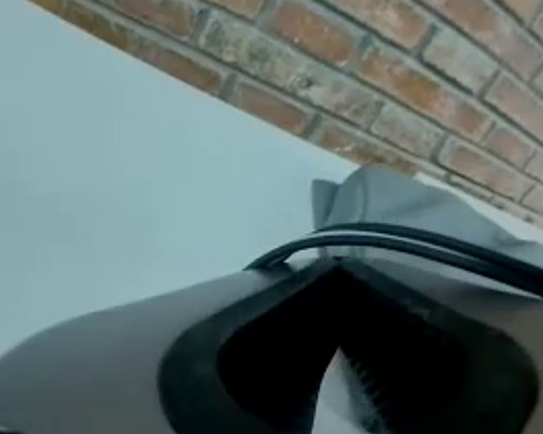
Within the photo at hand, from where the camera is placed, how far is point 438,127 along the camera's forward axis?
1.263ft

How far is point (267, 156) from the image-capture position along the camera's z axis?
0.288 m

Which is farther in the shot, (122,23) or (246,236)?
(122,23)

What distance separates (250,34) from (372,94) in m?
0.171

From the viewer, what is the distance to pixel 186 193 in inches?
8.51

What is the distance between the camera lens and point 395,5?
0.271m

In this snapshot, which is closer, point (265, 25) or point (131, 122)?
point (131, 122)

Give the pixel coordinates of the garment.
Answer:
(387, 205)

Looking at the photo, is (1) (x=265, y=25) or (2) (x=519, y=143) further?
(2) (x=519, y=143)

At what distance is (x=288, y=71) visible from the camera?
0.344 meters

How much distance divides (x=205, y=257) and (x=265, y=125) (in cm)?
17.8

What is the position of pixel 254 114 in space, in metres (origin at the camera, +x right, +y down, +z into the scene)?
(-0.024, -0.130, 0.392)

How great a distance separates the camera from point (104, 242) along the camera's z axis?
6.78 inches

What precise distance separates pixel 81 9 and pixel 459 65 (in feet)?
1.599

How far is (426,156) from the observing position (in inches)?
16.63

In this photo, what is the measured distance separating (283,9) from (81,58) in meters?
0.215

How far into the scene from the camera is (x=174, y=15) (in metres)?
0.304

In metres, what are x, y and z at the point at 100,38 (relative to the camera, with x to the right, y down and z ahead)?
(-0.224, -0.203, 0.329)
